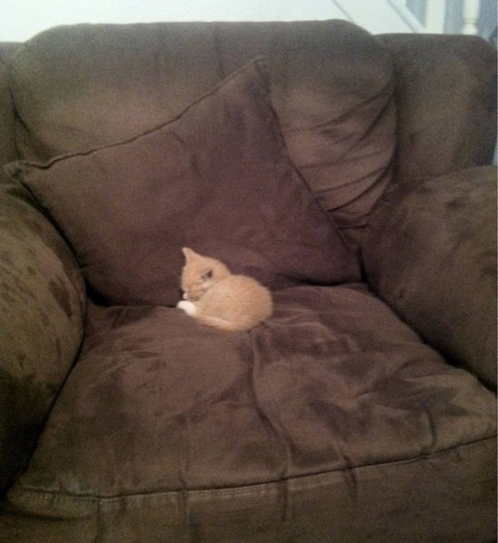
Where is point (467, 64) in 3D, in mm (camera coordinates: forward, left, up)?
(1241, -574, 545)

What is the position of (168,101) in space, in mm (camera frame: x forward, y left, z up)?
(1185, 201, 426)

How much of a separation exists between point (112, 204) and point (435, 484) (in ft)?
2.71

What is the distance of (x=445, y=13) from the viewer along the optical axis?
1.68m

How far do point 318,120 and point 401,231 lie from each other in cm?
37

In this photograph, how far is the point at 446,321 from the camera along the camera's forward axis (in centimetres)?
88

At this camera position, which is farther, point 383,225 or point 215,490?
point 383,225

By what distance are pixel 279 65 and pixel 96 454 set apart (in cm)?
101

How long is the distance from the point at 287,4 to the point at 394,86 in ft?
1.76

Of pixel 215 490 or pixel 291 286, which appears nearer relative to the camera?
pixel 215 490

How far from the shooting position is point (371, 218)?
1.26 meters

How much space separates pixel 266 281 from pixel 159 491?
62 cm

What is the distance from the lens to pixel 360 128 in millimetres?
1237

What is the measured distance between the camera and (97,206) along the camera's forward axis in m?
1.05

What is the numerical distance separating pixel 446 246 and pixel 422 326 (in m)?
0.17

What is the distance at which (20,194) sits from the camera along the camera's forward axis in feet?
3.54

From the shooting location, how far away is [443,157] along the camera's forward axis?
125 cm

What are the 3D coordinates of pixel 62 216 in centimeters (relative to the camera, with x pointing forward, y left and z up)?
(105, 41, 12)

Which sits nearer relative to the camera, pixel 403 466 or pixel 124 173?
pixel 403 466

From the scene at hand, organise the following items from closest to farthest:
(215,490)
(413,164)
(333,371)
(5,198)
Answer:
(215,490) → (333,371) → (5,198) → (413,164)

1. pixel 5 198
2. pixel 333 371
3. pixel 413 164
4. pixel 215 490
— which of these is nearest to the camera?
pixel 215 490

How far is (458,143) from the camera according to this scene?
1243mm

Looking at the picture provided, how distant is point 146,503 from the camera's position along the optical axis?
638 millimetres
